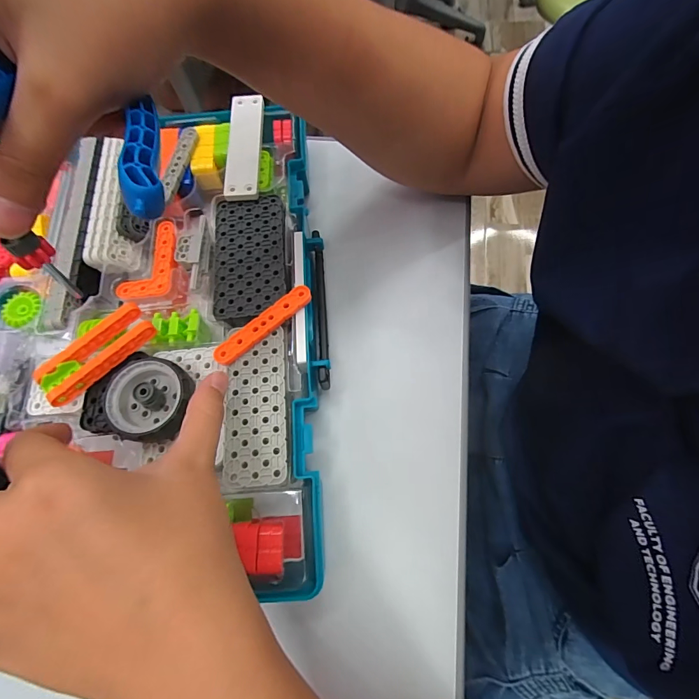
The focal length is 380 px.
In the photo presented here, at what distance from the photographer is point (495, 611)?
352mm

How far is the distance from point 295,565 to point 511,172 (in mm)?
299

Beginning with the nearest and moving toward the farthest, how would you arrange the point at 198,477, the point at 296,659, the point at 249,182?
the point at 198,477 < the point at 296,659 < the point at 249,182

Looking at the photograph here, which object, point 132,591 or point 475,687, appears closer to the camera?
point 132,591

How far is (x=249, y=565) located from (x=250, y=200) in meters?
0.25

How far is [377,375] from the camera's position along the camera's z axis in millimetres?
280

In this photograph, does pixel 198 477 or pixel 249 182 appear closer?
pixel 198 477

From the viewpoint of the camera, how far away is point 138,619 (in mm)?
127

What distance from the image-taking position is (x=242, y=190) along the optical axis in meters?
0.28

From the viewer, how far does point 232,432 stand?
23.0 centimetres

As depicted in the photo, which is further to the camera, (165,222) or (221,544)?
(165,222)

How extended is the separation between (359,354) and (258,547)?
14.3 cm

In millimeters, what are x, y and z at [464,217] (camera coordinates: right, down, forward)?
(97, -111, 319)

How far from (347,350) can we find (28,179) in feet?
0.65

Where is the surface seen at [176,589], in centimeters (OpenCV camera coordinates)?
(-6.1, 8.4, 13.3)

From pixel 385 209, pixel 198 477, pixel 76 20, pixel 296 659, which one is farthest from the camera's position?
pixel 385 209

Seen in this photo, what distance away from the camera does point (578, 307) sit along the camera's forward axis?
23.1 centimetres

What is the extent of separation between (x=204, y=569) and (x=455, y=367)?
0.20 m

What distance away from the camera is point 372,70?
20.3 centimetres

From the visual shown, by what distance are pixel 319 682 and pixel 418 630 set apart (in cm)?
6.4

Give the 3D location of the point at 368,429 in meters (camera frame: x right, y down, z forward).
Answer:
(0.013, 0.056, 0.267)

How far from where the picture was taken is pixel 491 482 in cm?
38.4

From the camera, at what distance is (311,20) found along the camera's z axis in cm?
17.5
